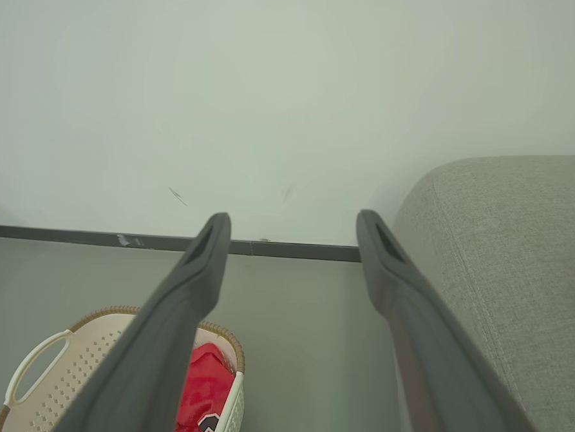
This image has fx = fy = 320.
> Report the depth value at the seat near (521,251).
268 mm
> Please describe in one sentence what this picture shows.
The picture shows two gray gripper fingers in front of a pale wall and gray floor, with a cream basket holding a red item at the lower left and a gray upholstered piece of furniture on the right.
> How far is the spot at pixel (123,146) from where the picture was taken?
626 mm
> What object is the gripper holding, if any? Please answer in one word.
Nothing
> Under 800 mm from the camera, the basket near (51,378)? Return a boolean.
True
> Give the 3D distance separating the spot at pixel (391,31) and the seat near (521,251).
328 mm
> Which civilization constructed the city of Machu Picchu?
The Inca civilization constructed Machu Picchu.
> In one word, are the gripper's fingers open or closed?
Open
